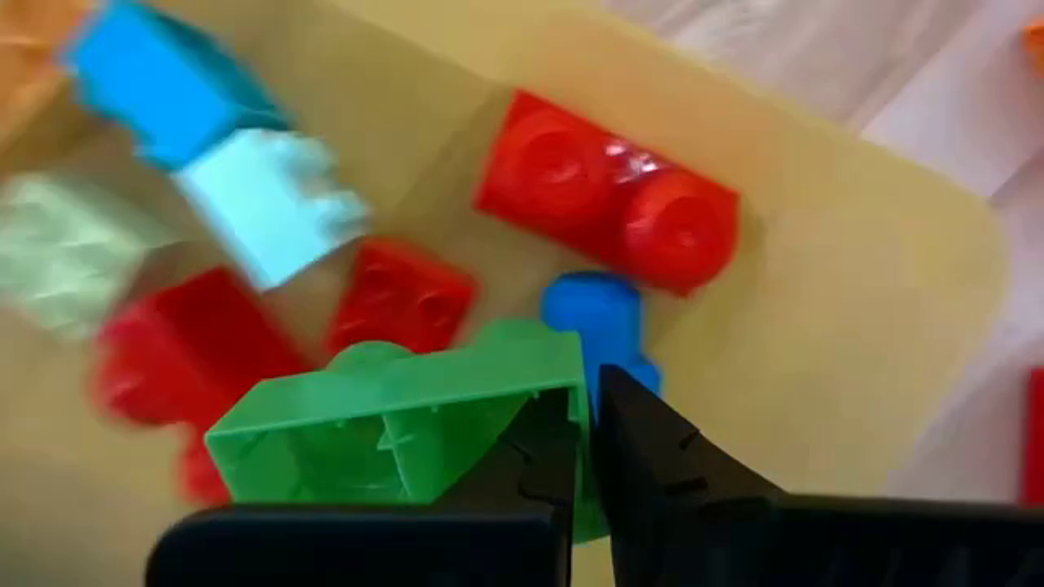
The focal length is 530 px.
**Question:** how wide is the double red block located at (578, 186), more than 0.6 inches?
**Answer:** yes

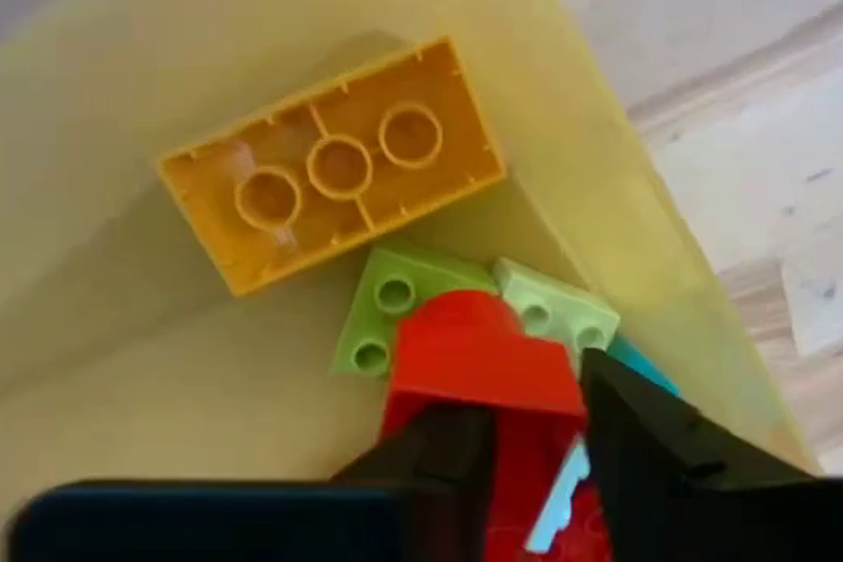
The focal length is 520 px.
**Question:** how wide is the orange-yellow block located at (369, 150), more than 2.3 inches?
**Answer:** no

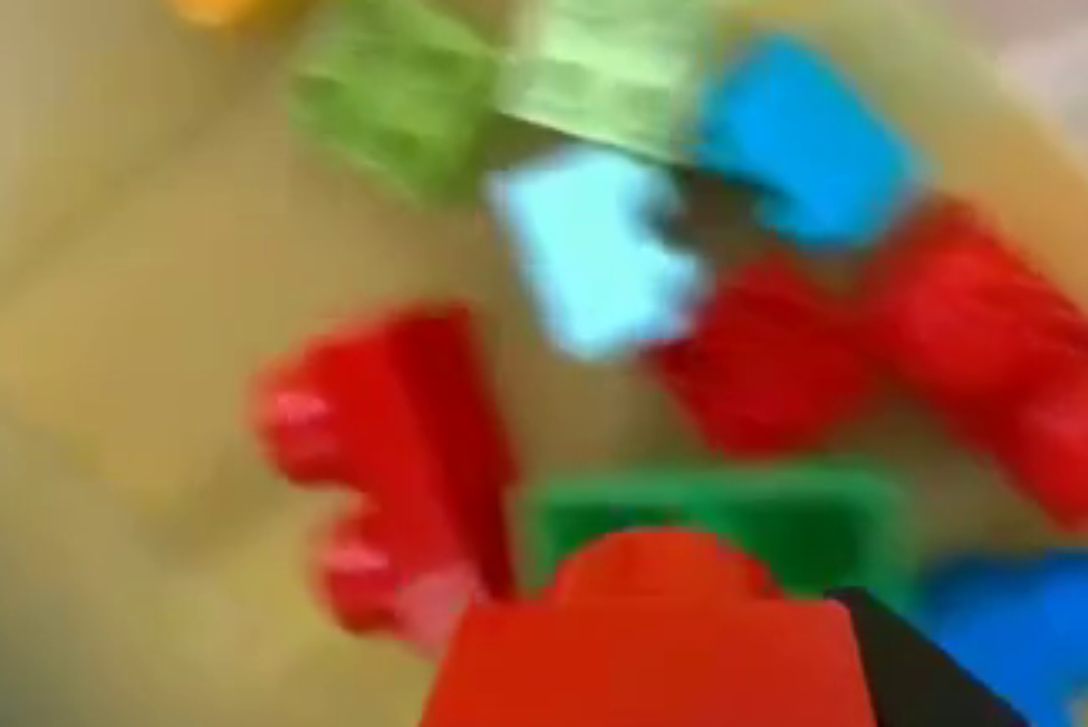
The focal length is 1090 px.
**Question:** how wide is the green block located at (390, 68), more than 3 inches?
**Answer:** no

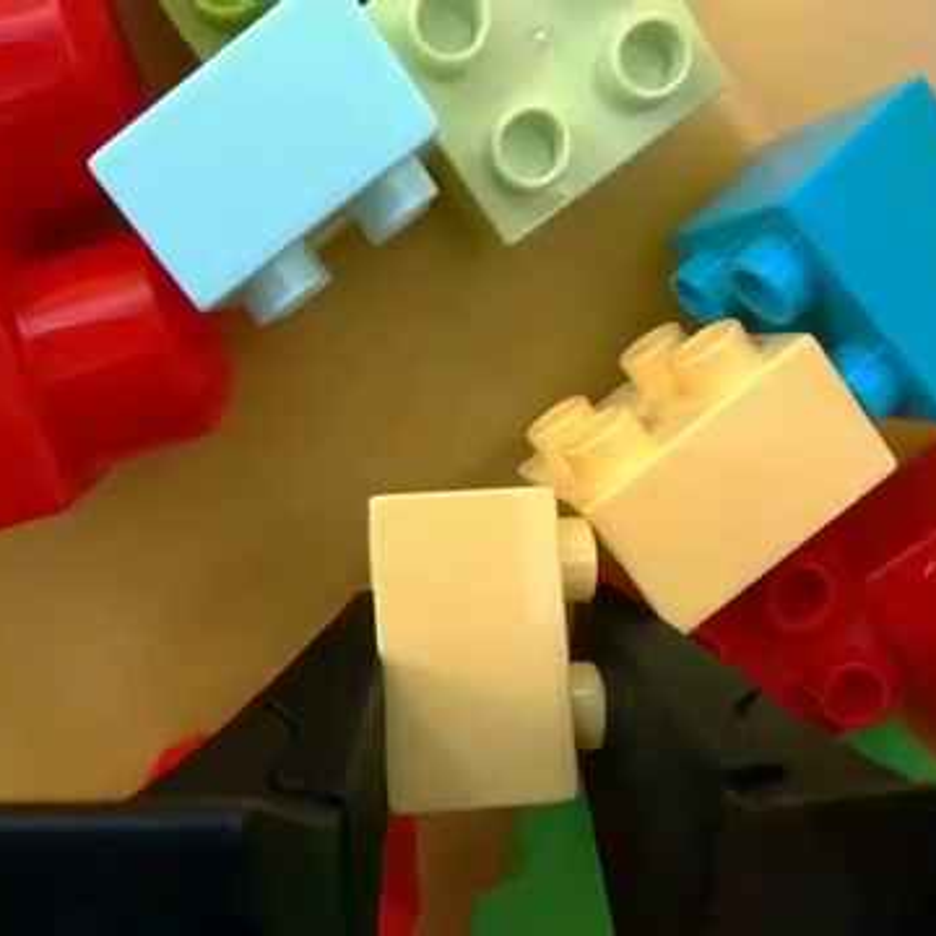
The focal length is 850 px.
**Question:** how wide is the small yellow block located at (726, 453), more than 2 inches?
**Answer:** no

